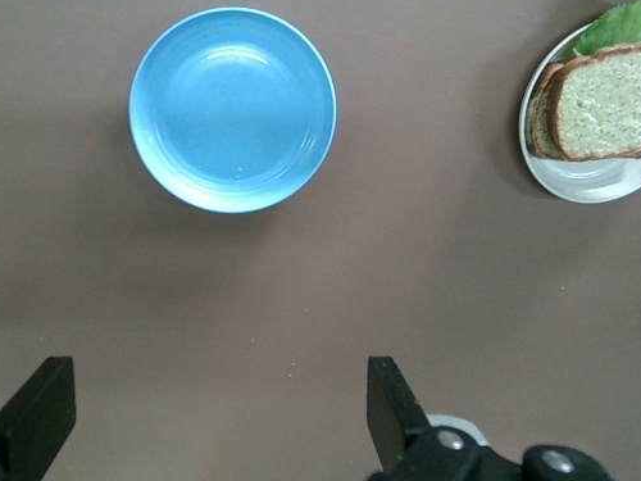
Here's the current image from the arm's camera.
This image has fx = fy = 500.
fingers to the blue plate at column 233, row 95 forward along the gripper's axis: 34.0 cm
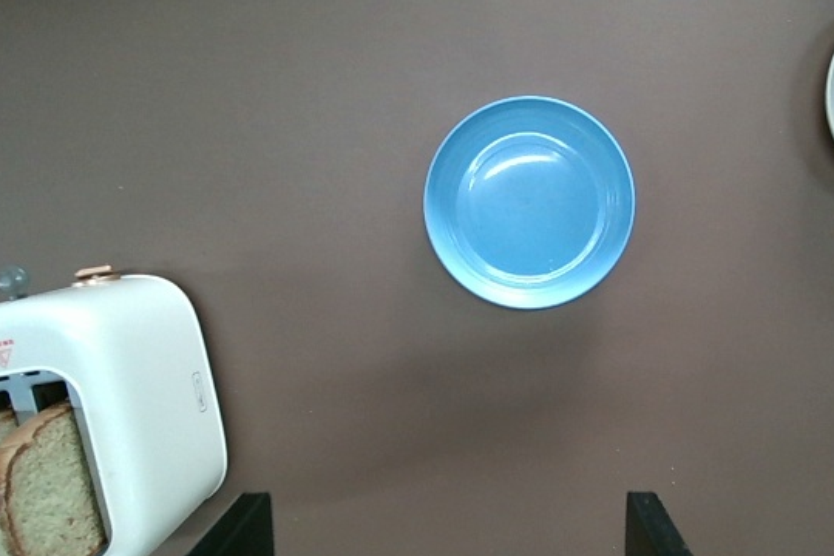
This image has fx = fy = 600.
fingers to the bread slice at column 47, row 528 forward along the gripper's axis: 22.3 cm
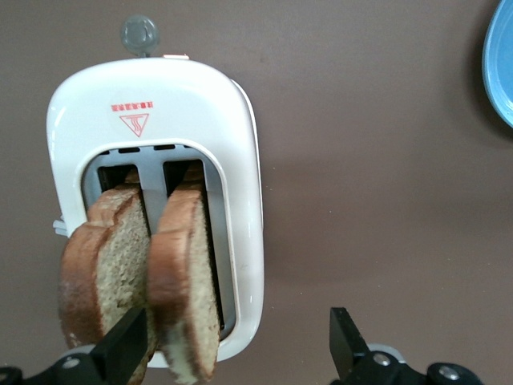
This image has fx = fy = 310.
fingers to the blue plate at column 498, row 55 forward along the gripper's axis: 17.5 cm
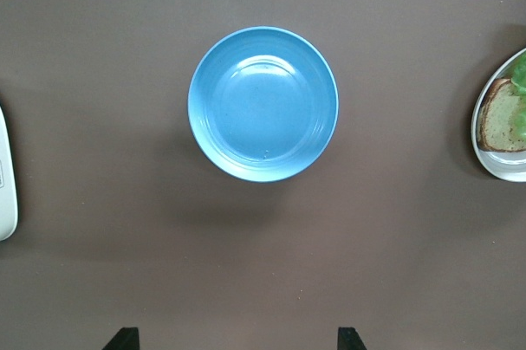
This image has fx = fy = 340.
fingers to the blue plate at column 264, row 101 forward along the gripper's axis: 31.1 cm
